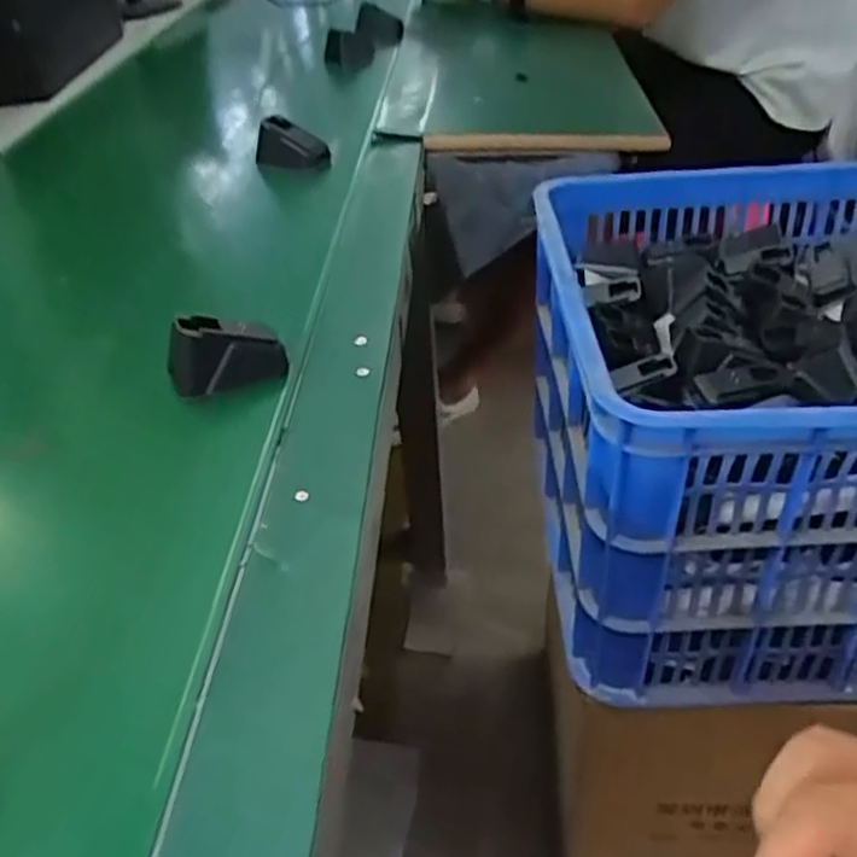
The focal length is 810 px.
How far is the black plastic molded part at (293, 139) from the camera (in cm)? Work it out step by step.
Endpoints: (256, 150), (330, 151)
Real size ≈ 7.4 cm
Size in pixels = sqrt((330 - 256)^2 + (151 - 150)^2) = 74 px
Distance = focal length * real size / size in pixels = 810 * 7.4 / 74 = 81.0 cm
